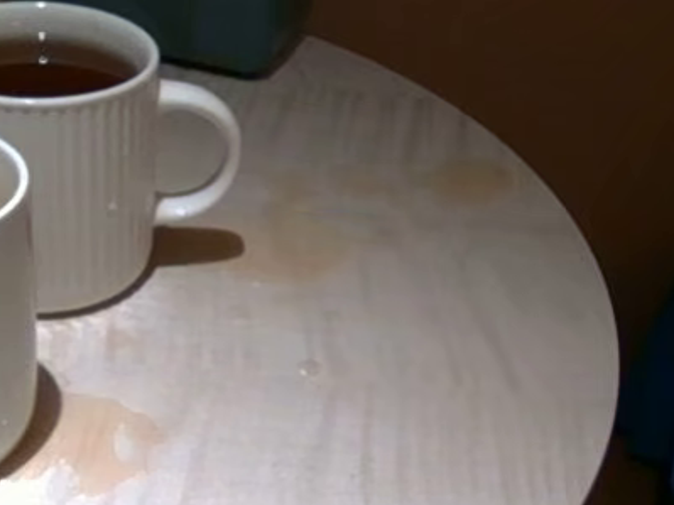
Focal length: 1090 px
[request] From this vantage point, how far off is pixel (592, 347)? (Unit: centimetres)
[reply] 44
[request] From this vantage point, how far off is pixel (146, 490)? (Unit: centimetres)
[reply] 35
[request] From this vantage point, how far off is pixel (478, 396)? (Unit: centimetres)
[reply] 41
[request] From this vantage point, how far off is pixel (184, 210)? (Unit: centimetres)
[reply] 45
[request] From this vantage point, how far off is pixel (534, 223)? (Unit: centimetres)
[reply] 52
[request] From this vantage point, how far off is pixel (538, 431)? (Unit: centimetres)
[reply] 39
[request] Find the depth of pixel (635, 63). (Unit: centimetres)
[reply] 80
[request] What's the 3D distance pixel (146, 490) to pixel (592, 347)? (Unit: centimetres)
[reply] 19
